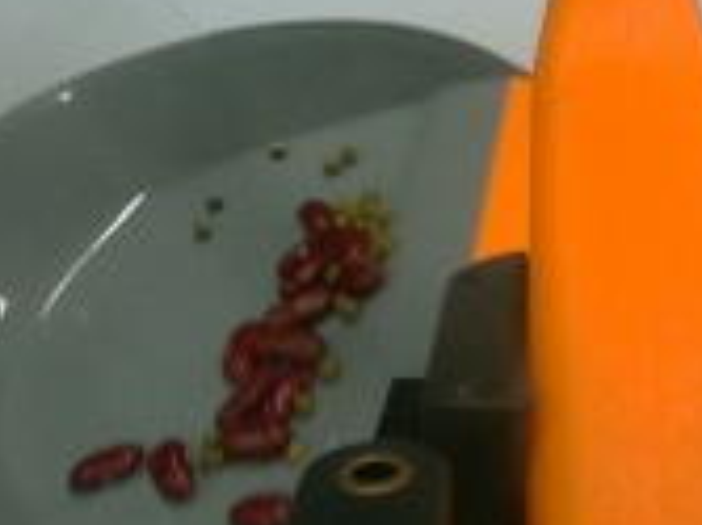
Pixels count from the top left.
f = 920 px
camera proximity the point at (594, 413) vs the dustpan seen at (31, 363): the point at (594, 413)
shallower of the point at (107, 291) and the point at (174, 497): the point at (174, 497)
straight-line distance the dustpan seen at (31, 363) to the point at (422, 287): 105 millimetres
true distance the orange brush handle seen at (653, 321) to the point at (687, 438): 12 millimetres
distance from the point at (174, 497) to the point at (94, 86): 118 millimetres
